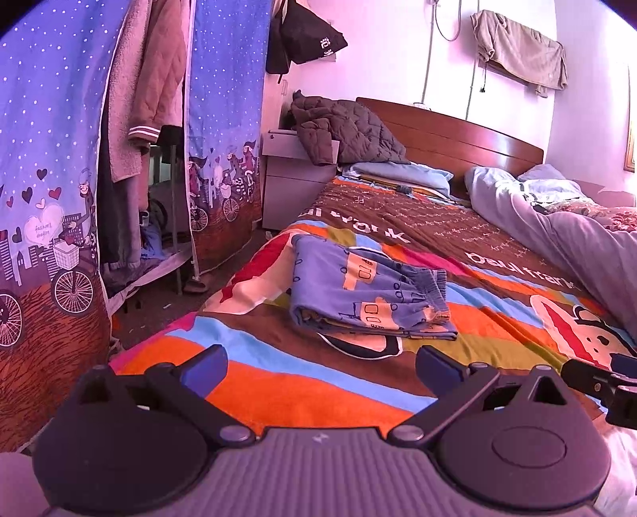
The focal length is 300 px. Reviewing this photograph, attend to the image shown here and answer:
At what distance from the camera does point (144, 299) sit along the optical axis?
0.988 metres

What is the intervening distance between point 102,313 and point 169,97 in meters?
0.544

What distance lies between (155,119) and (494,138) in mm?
2054

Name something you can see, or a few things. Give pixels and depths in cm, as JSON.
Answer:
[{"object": "headboard", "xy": [458, 131], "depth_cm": 170.5}, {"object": "striped bedspread", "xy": [279, 382], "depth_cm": 20.3}]

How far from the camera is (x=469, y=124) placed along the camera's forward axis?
1.680 m

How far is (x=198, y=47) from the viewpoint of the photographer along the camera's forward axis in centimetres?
61.8

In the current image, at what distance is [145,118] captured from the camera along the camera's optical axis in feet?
1.779

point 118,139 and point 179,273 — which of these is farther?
point 179,273

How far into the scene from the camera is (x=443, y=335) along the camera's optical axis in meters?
0.341

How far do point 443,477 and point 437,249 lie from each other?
2.261 feet

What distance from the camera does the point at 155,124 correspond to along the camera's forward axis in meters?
0.572

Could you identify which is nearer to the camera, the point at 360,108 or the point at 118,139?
the point at 118,139

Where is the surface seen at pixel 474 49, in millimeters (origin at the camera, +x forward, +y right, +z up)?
(1461, 1110, 1654)

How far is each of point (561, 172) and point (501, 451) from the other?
2.327 metres

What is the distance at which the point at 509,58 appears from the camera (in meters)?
1.320

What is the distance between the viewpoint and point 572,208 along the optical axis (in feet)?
2.928

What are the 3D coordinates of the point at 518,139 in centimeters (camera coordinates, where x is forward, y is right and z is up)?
(163.7, 142.9, 100.1)

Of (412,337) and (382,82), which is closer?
(412,337)
